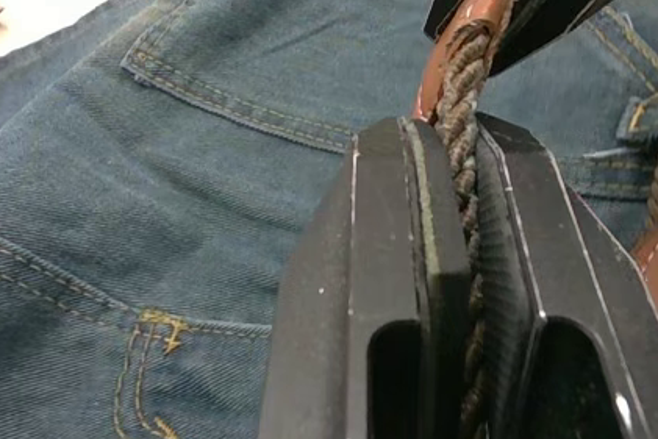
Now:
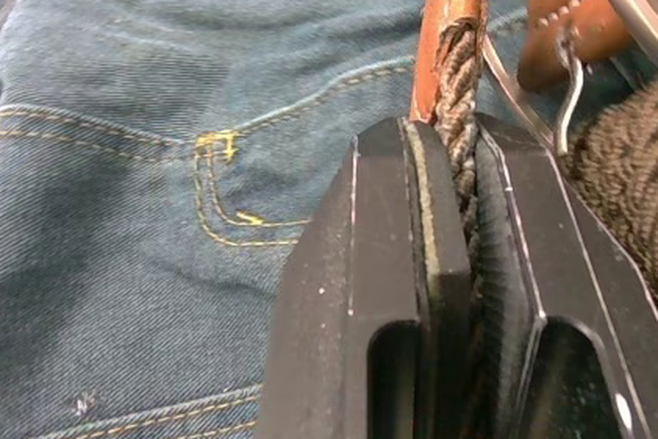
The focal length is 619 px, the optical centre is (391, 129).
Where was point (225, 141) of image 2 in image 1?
[171, 328]
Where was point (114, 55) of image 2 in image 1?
[93, 198]
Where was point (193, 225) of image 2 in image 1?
[103, 412]
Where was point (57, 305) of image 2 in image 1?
out of view
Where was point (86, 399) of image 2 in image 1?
out of view
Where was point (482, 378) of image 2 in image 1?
on the gripper
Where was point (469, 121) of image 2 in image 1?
on the gripper
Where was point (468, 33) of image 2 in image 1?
moved
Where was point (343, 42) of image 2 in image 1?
hidden
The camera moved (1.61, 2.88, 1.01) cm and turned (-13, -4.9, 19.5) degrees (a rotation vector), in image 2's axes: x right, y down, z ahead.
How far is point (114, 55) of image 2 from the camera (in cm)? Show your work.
In image 1: (93, 198)
Lens distortion: small
Without the rotation = (93, 198) rotated by (13, 4.9, -19.5) degrees = (174, 142)
Parallax in y = 142 - 55 = 87 px
Pixels from centre = 142 - 129 = 13 px
Depth = (focal length * move down - pixels from centre * move ahead) / parallax = (619 * 2.88 - 13 * 1.01) / 87 = (1782.72 - 13.13) / 87 = 1769.59 / 87 = 20.3 cm
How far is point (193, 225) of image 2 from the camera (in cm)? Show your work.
In image 1: (103, 412)
Lens distortion: small
Without the rotation = (103, 412) rotated by (13, 4.9, -19.5) degrees = (260, 313)
Parallax in y = 313 - 225 = 88 px
Pixels from centre = 313 - 129 = 184 px
Depth = (focal length * move down - pixels from centre * move ahead) / parallax = (619 * 2.88 - 184 * 1.01) / 88 = (1782.72 - 185.84) / 88 = 1596.88 / 88 = 18.1 cm
